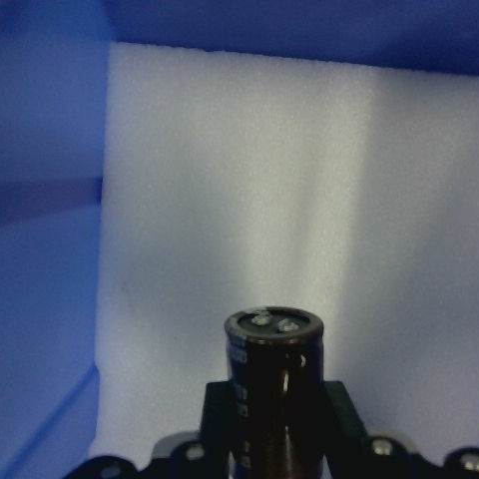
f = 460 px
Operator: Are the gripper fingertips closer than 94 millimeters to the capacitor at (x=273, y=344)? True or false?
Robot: true
